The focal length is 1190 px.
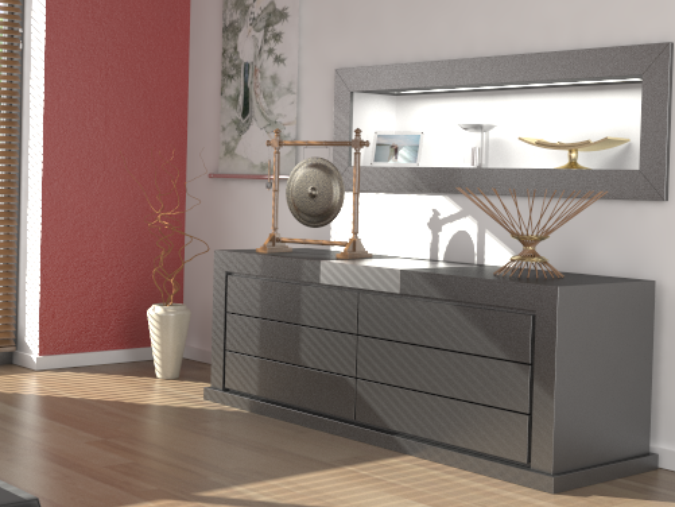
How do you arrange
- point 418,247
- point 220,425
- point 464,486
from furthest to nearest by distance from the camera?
point 418,247 > point 220,425 > point 464,486

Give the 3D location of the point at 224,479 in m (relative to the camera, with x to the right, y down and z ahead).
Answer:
(-0.34, 0.67, 3.58)

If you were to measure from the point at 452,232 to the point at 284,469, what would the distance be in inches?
51.3

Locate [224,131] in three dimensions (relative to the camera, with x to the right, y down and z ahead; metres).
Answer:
(-0.54, -0.58, 5.63)

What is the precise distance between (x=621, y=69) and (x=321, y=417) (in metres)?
1.59

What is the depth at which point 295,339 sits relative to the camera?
4.43 meters

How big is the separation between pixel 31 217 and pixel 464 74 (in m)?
2.16

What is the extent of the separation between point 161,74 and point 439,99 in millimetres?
1520

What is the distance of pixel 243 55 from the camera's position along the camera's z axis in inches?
217

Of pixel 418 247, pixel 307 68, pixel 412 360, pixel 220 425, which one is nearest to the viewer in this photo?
pixel 412 360

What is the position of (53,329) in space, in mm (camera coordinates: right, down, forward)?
(-1308, 350, 5451)

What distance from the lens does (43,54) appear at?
5329 millimetres

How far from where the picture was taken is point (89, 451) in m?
3.87

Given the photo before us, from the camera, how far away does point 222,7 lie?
221 inches

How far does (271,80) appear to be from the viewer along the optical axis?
5.36 metres

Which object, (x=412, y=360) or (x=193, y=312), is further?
(x=193, y=312)

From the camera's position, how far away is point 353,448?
4056mm

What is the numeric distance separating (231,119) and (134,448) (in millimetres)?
2092

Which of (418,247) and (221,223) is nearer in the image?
(418,247)

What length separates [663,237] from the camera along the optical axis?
12.9 feet

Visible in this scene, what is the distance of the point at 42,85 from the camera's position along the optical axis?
17.5 feet

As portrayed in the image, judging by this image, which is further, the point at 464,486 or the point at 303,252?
the point at 303,252

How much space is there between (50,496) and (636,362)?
185 centimetres
